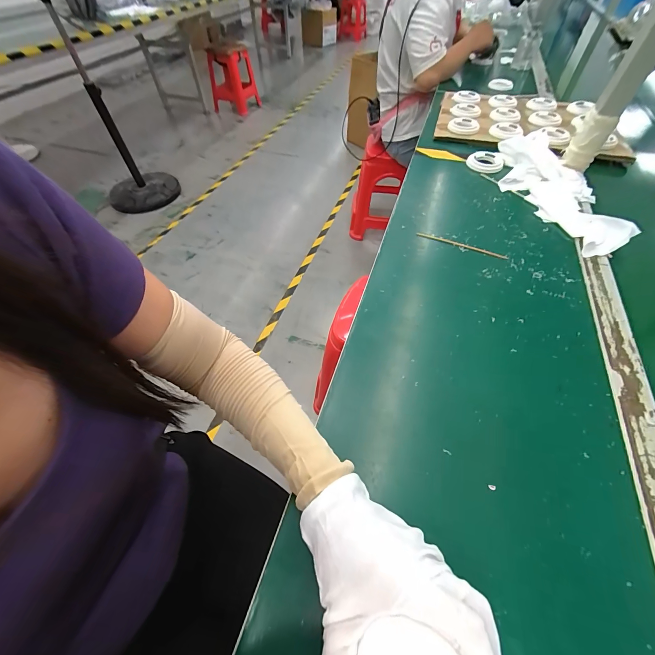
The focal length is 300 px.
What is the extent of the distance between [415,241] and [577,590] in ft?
1.47

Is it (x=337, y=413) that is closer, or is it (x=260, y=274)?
(x=337, y=413)

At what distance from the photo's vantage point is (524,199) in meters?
0.59

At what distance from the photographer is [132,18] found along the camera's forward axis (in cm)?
187.4

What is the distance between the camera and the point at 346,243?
1785 millimetres

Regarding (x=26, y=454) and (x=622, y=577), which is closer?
(x=26, y=454)

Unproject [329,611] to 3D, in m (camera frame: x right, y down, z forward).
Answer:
(0.001, 0.179, 0.188)

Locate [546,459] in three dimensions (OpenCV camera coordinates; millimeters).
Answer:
(214, 129, 292)

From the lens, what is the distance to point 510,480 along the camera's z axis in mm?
282

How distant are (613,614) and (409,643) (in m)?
0.19

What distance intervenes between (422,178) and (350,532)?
67.5 centimetres

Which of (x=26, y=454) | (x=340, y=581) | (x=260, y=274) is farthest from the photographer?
(x=260, y=274)

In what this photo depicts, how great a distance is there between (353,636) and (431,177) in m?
0.72

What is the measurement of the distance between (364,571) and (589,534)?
0.22 metres

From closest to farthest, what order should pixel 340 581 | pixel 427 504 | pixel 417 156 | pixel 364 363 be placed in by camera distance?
pixel 340 581 < pixel 427 504 < pixel 364 363 < pixel 417 156

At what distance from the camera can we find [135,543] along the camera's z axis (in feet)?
1.02

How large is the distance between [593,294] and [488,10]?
244.7 centimetres

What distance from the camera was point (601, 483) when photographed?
0.28 metres

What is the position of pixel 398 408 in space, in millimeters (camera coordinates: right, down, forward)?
(77, 88, 325)

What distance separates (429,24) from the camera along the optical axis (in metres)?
1.02

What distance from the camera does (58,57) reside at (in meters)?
1.51

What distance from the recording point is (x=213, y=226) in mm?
1875

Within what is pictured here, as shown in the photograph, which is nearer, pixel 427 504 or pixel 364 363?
pixel 427 504
